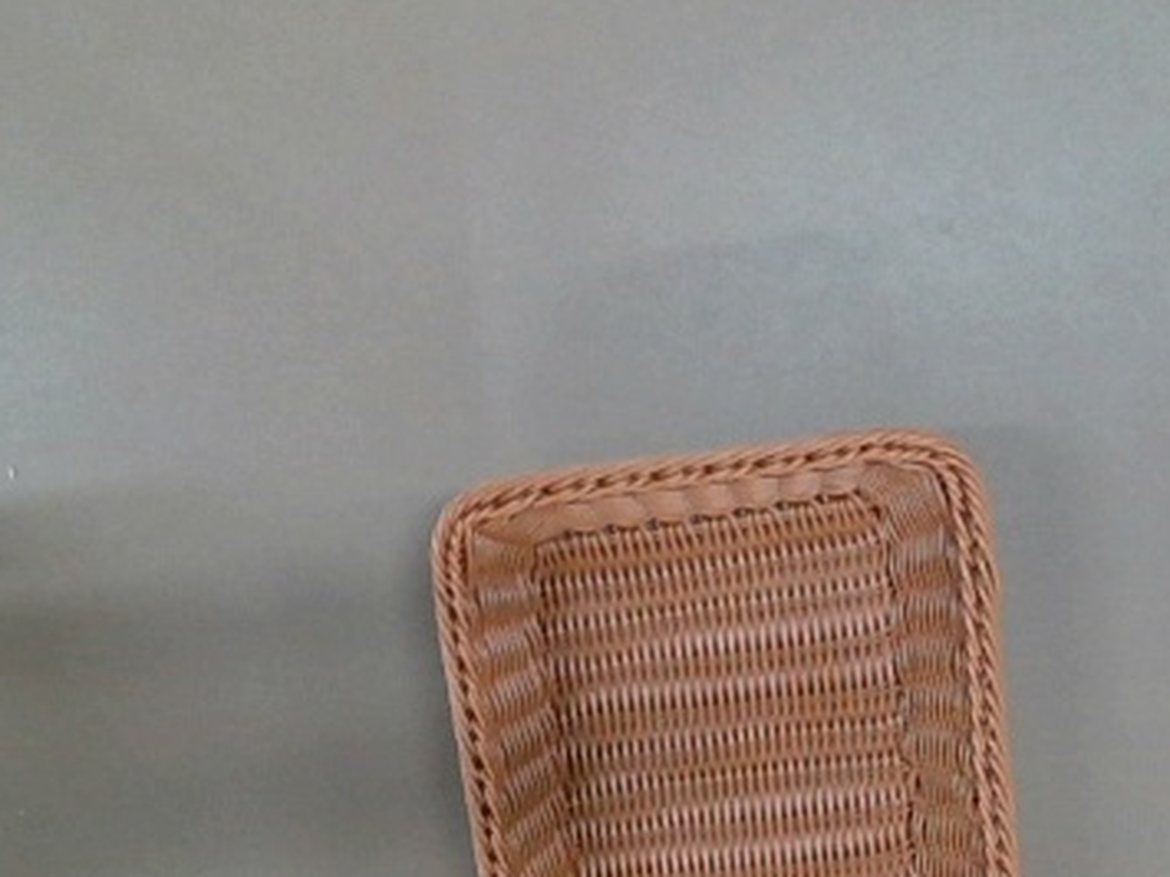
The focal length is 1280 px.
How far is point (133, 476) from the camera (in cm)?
62.4
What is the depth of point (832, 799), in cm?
63.0
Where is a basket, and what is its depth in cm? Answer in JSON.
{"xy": [726, 661], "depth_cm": 62.2}
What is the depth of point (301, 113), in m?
0.594
